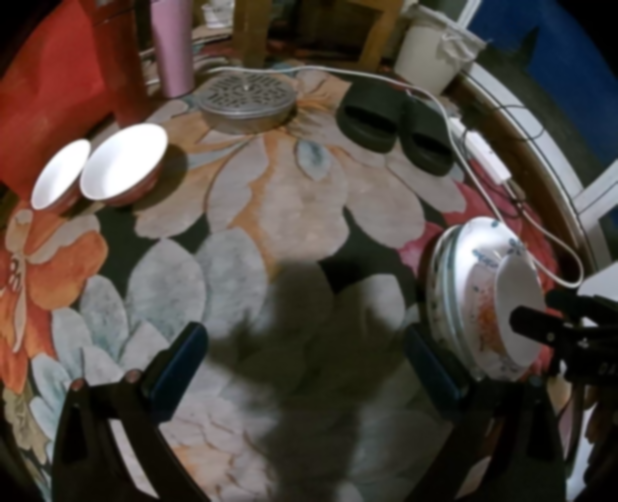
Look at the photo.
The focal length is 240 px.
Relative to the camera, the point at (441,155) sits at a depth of 310 millimetres.
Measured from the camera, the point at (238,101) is 243 millimetres away.
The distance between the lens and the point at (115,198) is 159 millimetres.
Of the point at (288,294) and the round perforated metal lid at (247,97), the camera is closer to the point at (288,294).
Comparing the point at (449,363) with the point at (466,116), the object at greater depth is the point at (466,116).
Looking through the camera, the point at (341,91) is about 364 millimetres away.
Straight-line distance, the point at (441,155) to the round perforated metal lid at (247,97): 300 millimetres.
